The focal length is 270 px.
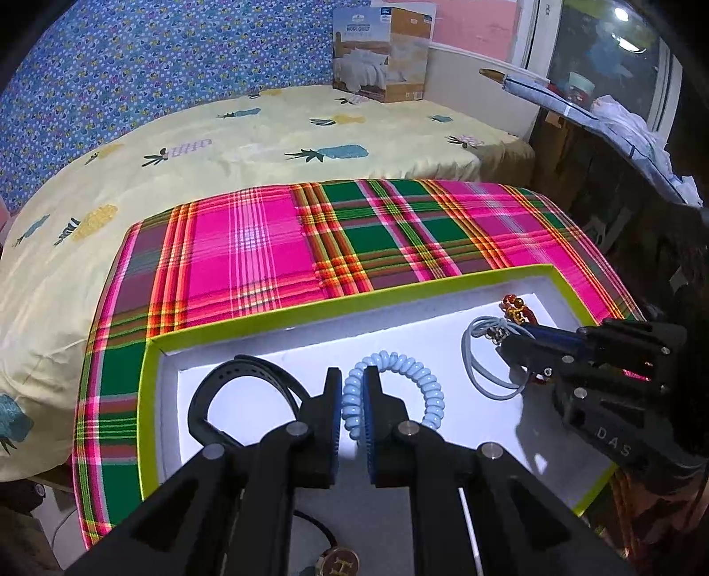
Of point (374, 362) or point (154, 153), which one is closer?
point (374, 362)

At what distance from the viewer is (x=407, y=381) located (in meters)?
0.141

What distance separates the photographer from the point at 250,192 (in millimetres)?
243

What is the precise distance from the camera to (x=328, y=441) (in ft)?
0.241

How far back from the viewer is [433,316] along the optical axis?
0.548 ft

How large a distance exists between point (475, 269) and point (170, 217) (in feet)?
0.936

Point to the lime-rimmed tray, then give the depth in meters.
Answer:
(354, 301), 0.137 meters

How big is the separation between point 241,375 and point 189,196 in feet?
1.278

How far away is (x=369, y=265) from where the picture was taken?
197mm

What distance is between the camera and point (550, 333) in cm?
13.1

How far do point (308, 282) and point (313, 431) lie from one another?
0.391ft

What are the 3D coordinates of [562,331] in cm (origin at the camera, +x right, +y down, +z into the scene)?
(12.8, 1.6, 12.8)

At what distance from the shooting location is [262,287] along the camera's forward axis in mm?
176

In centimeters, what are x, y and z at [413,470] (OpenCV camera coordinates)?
(1.7, 4.5, 6.3)

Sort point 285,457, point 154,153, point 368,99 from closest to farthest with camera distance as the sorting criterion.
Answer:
point 285,457
point 154,153
point 368,99

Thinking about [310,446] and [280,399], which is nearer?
[310,446]

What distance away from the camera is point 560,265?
0.231 metres

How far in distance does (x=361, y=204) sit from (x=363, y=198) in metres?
0.011

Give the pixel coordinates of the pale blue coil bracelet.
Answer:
(395,390)
